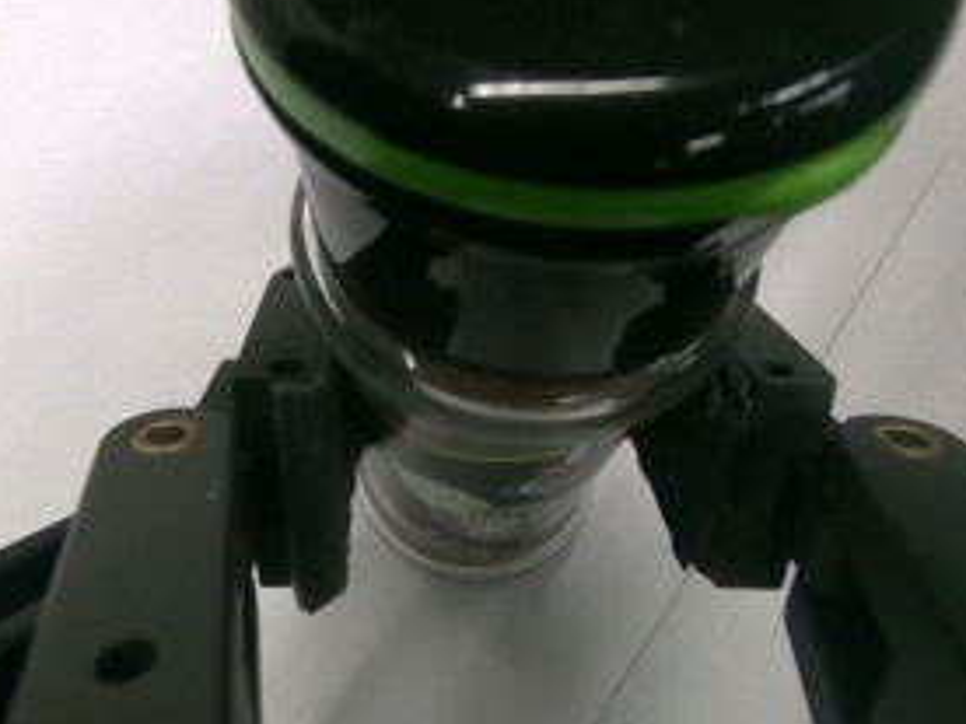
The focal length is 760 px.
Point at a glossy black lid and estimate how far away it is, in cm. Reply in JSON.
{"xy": [561, 82], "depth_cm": 3.2}
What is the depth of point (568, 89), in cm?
3.2
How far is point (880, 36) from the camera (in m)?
0.03
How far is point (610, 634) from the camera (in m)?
0.13
